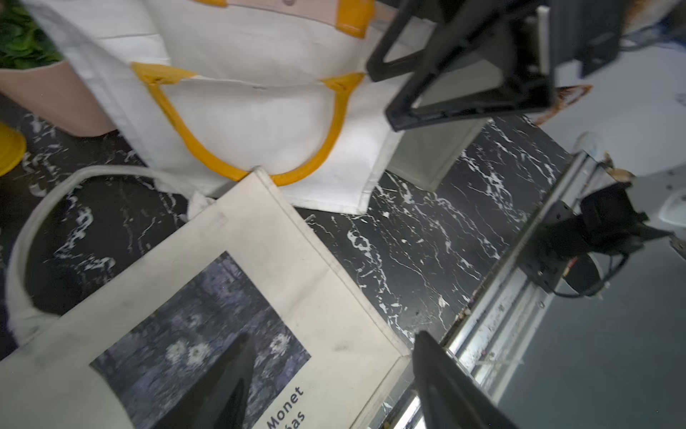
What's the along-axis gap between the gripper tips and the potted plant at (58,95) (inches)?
10.0 in
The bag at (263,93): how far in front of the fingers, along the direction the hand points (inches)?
7.8 in
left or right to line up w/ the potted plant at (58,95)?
Left
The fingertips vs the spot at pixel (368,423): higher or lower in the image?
Higher
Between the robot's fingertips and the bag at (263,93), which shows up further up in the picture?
The bag at (263,93)
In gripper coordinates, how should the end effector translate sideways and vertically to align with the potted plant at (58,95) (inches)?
Left by 13.2 in; up by 2.8 in
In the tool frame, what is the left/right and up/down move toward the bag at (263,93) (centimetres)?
Left by 7.2 cm; up by 7.7 cm
